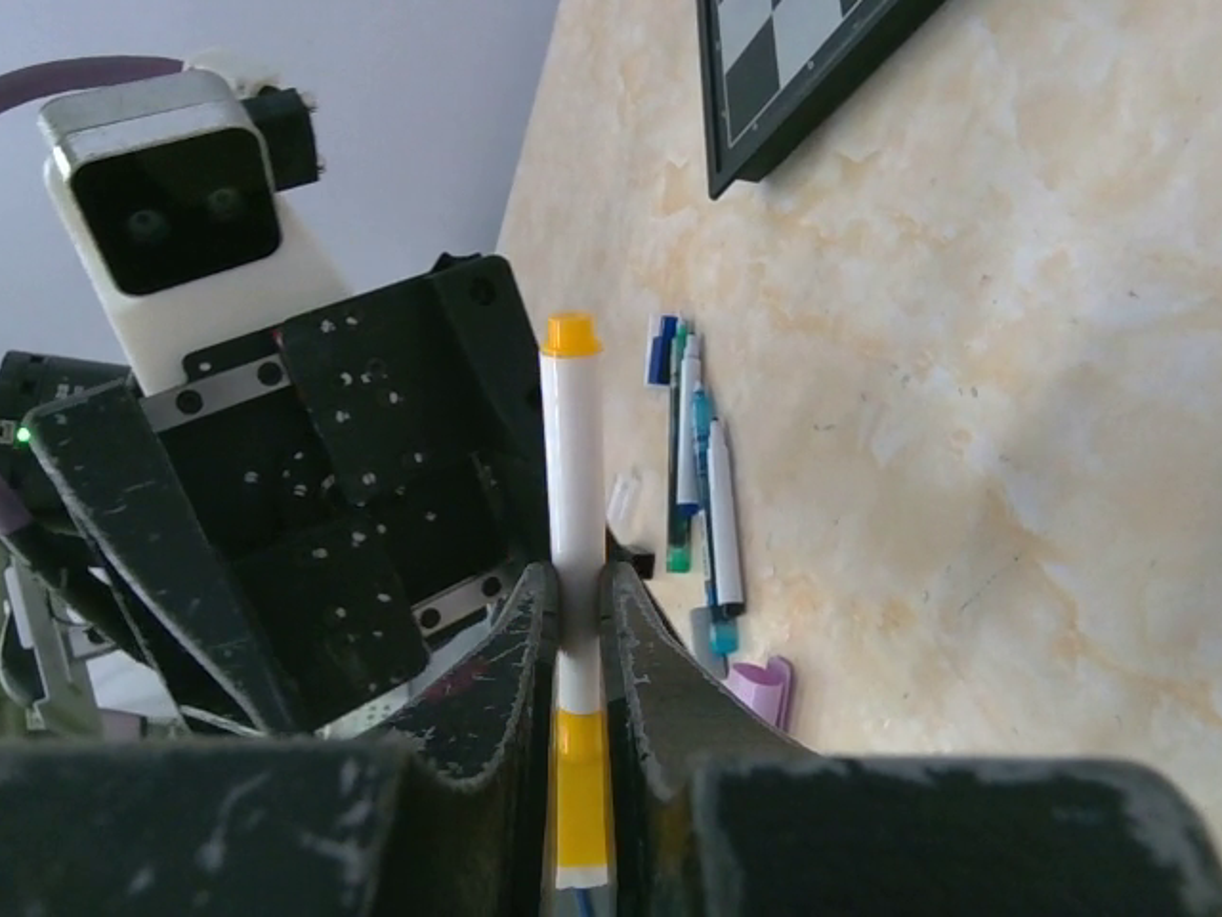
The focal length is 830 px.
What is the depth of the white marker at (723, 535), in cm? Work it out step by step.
True span ≈ 8.3 cm
Edges: (712, 421), (732, 615)
Span in the image = sqrt((732 - 712)^2 + (615 - 421)^2) = 195 px
Depth = focal length * true span / span in the image = 830 * 8.3 / 195 = 35.3 cm
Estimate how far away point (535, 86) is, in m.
0.75
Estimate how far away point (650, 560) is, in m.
0.41
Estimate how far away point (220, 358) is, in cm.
20.5
